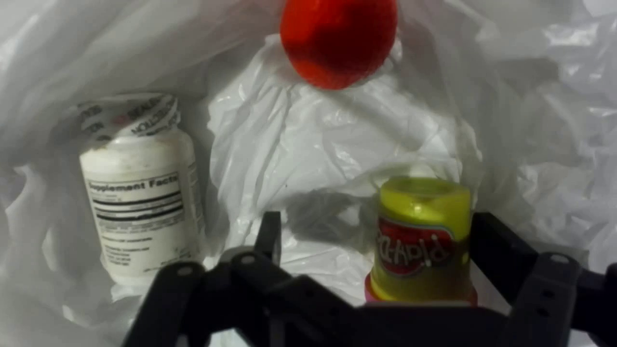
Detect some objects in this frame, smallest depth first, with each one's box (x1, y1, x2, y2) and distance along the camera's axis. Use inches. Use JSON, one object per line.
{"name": "red-orange ball", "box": [281, 0, 397, 90], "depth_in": 4.8}
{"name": "yellow Play-Doh container", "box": [370, 177, 473, 302], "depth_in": 5.6}
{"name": "white supplement bottle", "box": [78, 93, 204, 285], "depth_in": 5.6}
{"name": "white plastic bag", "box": [0, 0, 617, 347], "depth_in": 6.5}

